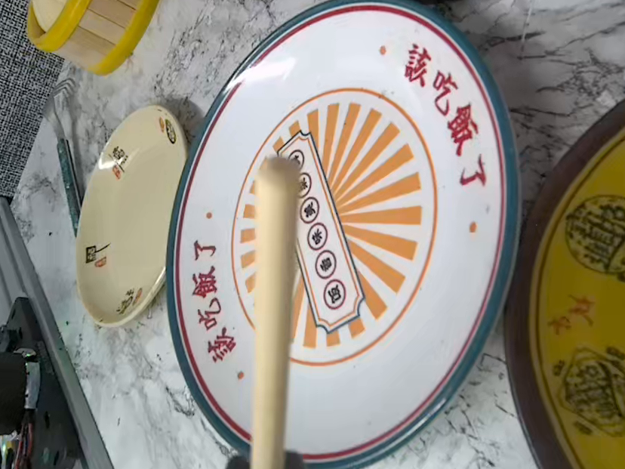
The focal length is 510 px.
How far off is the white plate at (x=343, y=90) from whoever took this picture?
9.9 in
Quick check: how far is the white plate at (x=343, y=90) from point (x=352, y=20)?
1.2 in
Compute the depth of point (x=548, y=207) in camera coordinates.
6.7 in
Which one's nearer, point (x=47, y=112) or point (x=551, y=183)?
Point (x=551, y=183)
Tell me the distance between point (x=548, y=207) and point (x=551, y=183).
0.3 in
